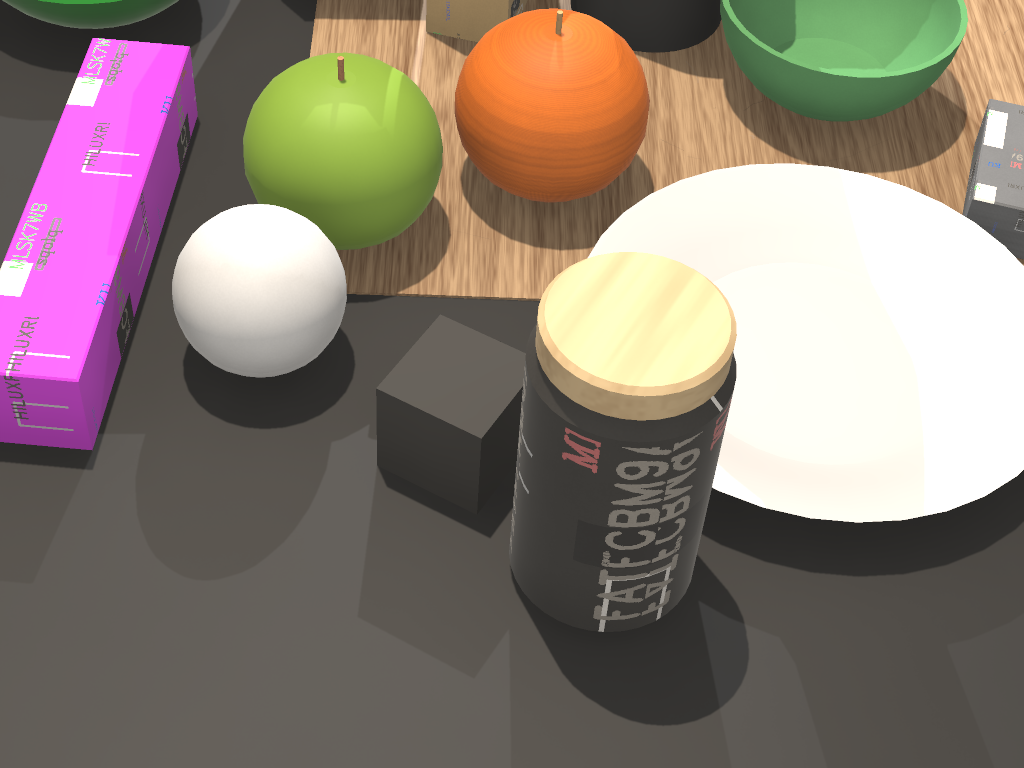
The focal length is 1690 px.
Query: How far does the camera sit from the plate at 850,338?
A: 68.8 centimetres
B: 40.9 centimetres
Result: A: 68.8 centimetres
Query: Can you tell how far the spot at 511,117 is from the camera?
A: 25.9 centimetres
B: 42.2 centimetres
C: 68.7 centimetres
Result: C: 68.7 centimetres
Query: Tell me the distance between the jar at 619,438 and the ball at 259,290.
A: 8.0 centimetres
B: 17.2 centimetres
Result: B: 17.2 centimetres
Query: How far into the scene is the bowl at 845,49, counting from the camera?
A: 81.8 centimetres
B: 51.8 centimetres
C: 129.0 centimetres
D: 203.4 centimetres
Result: A: 81.8 centimetres
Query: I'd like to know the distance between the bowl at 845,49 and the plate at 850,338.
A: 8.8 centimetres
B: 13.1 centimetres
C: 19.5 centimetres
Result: C: 19.5 centimetres
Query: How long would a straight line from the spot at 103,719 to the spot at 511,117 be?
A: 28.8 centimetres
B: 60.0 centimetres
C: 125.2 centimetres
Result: A: 28.8 centimetres
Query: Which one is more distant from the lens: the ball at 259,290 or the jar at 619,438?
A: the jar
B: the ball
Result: B: the ball
